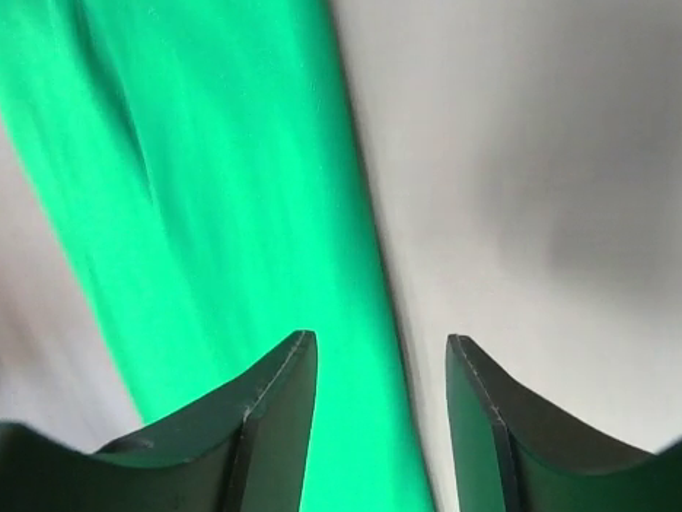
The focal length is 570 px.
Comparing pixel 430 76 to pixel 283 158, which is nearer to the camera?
pixel 430 76

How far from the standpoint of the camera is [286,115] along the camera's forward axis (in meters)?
0.18

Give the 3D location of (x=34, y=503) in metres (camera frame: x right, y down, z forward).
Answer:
(-0.020, 0.017, 0.039)

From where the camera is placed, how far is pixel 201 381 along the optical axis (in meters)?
0.30

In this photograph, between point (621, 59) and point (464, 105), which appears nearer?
point (621, 59)

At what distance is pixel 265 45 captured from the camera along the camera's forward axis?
0.18 metres

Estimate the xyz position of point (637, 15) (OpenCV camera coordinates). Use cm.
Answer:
(6.6, -5.3, 12.2)

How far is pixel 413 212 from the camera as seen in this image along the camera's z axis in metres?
0.18

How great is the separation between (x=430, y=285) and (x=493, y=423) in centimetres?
10.7

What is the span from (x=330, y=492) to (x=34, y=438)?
0.802 feet

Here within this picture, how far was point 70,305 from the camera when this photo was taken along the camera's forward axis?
0.37 m

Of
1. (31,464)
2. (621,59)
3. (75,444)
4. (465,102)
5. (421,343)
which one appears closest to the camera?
(31,464)

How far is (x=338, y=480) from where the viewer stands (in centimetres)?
25.4

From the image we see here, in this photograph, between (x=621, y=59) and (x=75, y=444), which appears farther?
(x=75, y=444)

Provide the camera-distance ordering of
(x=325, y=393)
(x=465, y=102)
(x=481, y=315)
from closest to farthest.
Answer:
(x=465, y=102) < (x=481, y=315) < (x=325, y=393)

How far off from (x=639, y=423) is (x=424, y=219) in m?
0.09

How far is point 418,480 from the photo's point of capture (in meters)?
0.22

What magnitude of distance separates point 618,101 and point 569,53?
1.7cm

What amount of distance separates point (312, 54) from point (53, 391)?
1.313 ft

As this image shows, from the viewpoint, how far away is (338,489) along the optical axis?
0.26 meters

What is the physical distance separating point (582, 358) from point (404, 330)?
0.207 feet

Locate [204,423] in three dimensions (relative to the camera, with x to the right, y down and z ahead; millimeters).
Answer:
(-20, 24, 83)

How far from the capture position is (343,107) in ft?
0.58
